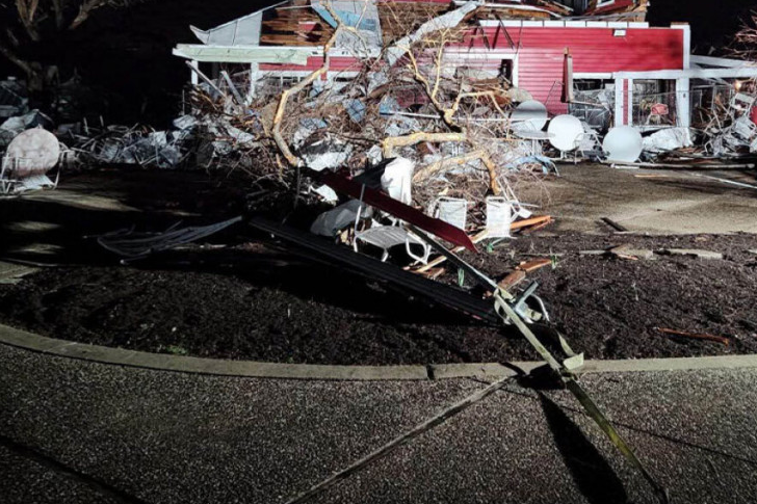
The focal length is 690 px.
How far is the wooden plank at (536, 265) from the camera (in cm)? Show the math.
Endpoints: (517, 270), (549, 258)
Actual size ≈ 29.0 cm
Size in the image = √((549 − 517)² + (270 − 258)²) = 34 px
Depth = focal length × actual size ÷ size in the image = 690 × 29.0 ÷ 34 = 588.5 cm
